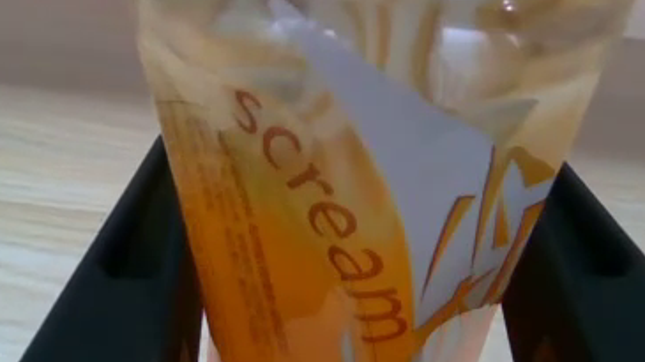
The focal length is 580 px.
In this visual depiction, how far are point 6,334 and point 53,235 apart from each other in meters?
0.051

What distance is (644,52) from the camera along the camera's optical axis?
0.381m

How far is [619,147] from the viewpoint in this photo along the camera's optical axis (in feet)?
1.052

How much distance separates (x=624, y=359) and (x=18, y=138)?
0.328 meters

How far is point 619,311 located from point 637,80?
334 millimetres

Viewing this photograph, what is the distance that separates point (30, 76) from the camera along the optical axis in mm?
361

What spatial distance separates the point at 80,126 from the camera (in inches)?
12.90

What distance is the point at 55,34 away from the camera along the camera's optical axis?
0.396 meters

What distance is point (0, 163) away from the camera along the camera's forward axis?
30.6cm

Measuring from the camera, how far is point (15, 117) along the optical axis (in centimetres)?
33.3

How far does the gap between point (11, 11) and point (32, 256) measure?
0.810 ft

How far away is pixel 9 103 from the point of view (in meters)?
0.343

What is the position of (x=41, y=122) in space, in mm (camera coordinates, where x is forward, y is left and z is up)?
(330, 166, 35)

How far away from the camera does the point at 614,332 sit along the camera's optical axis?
0.248 feet

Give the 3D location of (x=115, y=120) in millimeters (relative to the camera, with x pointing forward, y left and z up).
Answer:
(331, 122, 36)

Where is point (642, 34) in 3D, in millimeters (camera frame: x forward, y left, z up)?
(382, -215, 99)
